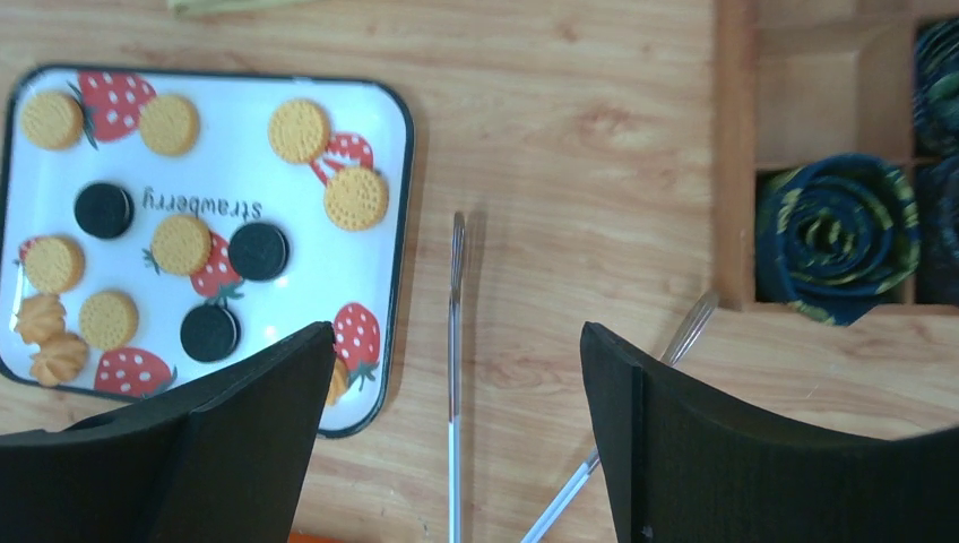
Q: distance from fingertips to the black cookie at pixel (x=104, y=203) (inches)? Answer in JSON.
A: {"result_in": 15.4}
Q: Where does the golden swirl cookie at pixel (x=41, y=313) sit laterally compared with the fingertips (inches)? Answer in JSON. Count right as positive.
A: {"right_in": -14.2}
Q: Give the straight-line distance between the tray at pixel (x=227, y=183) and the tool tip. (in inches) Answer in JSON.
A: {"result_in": 12.4}
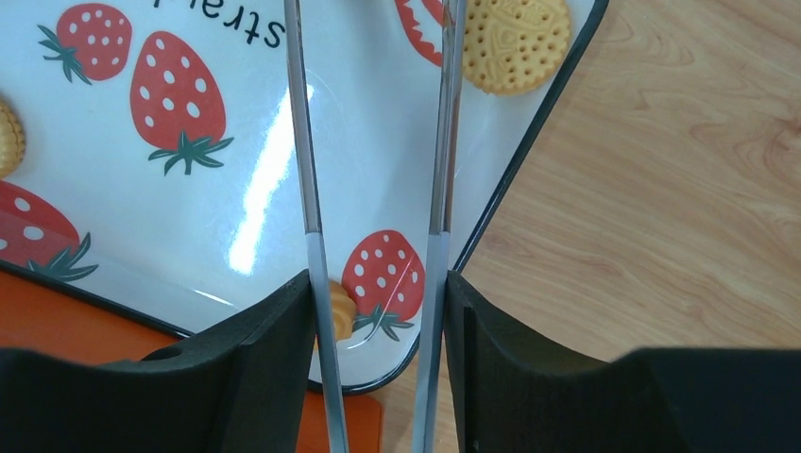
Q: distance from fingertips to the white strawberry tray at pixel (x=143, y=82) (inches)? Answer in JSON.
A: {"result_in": 5.9}
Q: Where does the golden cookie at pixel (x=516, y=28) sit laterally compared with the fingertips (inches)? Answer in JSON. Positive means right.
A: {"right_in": 2.2}
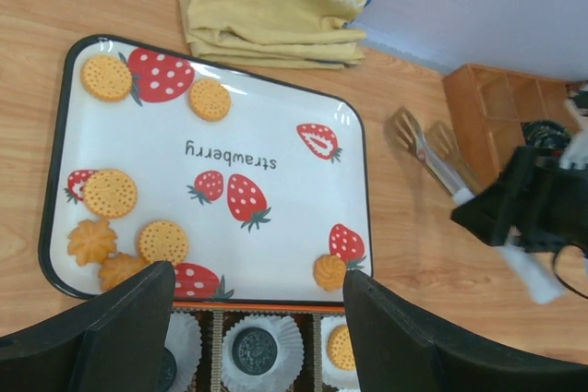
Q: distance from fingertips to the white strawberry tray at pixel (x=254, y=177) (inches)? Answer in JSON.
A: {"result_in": 12.2}
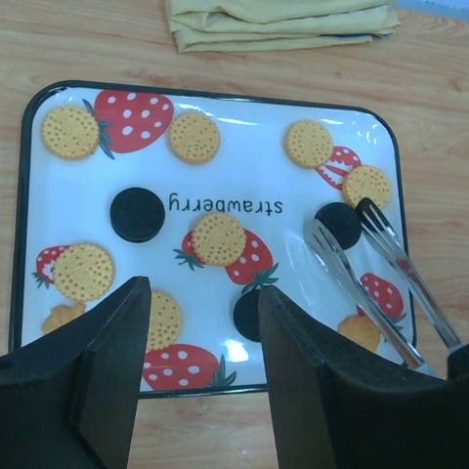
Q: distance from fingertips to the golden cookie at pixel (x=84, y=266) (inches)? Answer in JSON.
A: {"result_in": 8.7}
